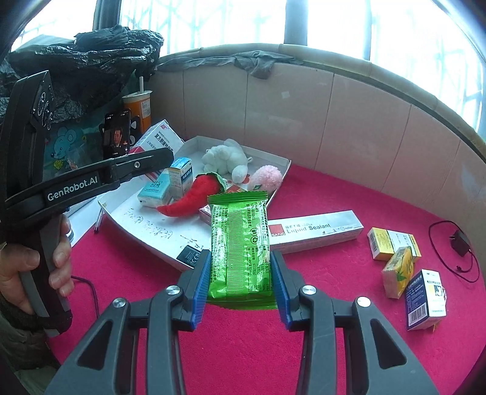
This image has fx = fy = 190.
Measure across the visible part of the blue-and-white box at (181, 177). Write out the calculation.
True size ≈ 4.1 cm
Edges: (169, 179), (193, 176)
Apparent size = sqrt((193 - 169)^2 + (179 - 176)^2) = 24 px
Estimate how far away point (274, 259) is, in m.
0.109
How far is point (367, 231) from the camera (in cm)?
29.3
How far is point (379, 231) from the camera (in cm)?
26.1
